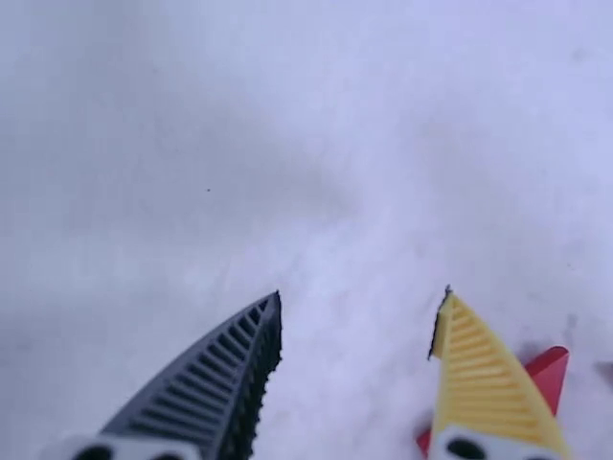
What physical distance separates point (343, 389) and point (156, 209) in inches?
3.76

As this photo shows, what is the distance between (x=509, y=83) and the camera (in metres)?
0.18

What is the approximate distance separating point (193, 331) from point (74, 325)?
0.133 feet

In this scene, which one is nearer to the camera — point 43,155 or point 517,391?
point 517,391

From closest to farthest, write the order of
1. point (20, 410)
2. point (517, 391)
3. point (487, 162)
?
point (517, 391) < point (20, 410) < point (487, 162)

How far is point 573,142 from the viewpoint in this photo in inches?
7.10

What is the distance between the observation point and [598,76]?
0.604 ft

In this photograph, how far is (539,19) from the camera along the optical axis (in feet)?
0.60

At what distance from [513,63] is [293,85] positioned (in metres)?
0.09

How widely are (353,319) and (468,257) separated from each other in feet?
0.17

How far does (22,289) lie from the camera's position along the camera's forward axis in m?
0.15

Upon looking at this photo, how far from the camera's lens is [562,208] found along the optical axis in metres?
0.18

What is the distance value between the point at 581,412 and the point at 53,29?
249 mm

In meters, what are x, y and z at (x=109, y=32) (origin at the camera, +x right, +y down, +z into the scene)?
(-0.072, -0.073, 0.159)

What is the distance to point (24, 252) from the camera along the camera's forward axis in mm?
150

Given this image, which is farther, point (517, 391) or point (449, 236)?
point (449, 236)

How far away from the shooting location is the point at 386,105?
0.17m

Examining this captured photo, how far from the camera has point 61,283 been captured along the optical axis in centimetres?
15.1

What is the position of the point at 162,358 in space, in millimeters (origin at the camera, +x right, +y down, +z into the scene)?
(-51, 45, 154)

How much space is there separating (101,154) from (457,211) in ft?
0.45

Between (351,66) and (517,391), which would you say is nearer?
(517,391)

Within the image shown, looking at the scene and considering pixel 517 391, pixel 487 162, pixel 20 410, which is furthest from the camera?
pixel 487 162

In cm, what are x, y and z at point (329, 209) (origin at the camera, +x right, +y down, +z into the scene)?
(0.9, -0.8, 16.5)
